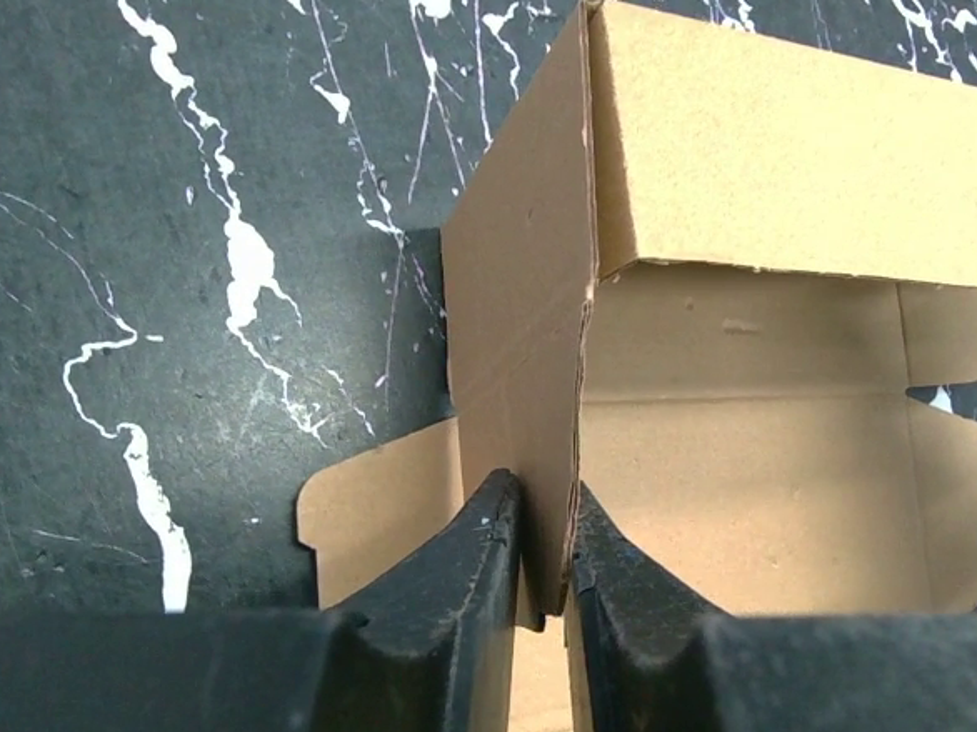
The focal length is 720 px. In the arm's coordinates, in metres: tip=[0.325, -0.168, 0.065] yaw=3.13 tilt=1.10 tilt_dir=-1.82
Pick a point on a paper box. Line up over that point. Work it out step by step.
Paper box: pixel (761, 209)
Where the gripper would land: (459, 500)
Gap right in the image ≈ 0.021 m
Gap up in the image ≈ 0.047 m
Image right, in the arm's axes = (cos(yaw), sin(yaw)) = (cos(3.13), sin(3.13)) = (-1.000, 0.012)
Image up, in the arm's axes = (-sin(yaw), cos(yaw)) = (-0.012, -1.000)
Move = gap right × image right + gap up × image up = 0.021 × (-1.000, 0.012) + 0.047 × (-0.012, -1.000) = (-0.022, -0.047) m
New position = tip + move = (0.325, -0.168) + (-0.022, -0.047) = (0.303, -0.215) m
Distance to move = √((-0.022)² + (-0.047)²) = 0.052 m
Lined up already (within 0.02 m)? 0.052 ≥ 0.02, so no
